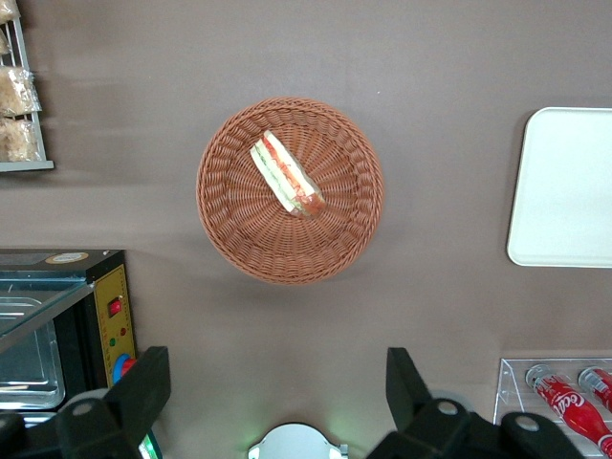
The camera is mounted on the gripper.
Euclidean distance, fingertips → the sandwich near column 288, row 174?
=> 15.2 inches.
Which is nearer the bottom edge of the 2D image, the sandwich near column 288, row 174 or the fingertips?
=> The fingertips.
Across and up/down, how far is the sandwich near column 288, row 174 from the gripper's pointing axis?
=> Left by 0.6 inches, up by 3.0 inches.
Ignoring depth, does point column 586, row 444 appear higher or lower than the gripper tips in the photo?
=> Lower.
